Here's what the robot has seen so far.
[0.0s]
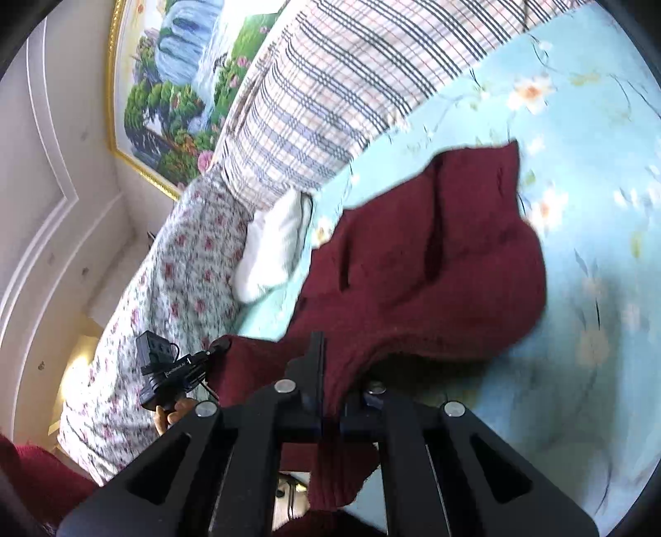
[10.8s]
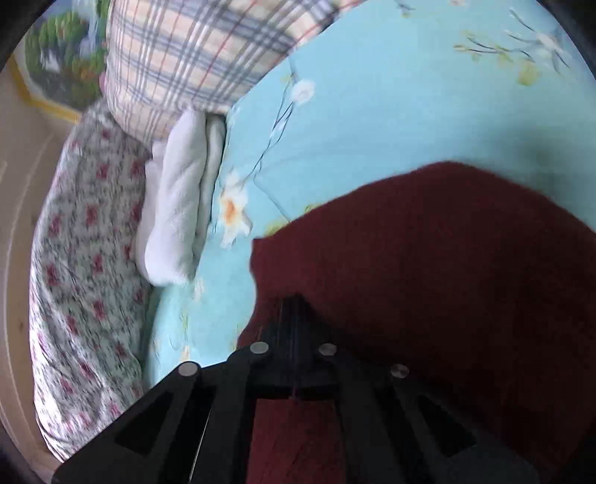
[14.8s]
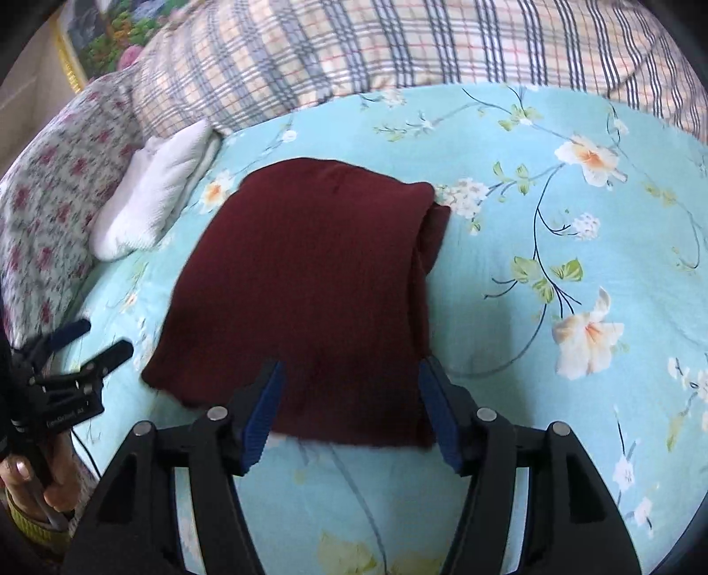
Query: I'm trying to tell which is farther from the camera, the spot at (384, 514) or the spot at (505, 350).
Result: spot at (505, 350)
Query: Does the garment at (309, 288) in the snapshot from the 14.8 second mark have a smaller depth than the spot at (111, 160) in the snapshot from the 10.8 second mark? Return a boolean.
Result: true
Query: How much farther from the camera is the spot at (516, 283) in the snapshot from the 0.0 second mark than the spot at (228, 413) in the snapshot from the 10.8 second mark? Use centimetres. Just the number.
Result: 12.0
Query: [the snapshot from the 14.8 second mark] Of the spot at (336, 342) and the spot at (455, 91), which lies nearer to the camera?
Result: spot at (336, 342)
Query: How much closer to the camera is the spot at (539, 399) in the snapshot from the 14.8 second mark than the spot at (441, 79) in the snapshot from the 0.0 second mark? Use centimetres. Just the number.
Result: 25.6
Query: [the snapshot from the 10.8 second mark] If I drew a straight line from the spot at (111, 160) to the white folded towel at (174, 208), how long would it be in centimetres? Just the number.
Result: 32.6
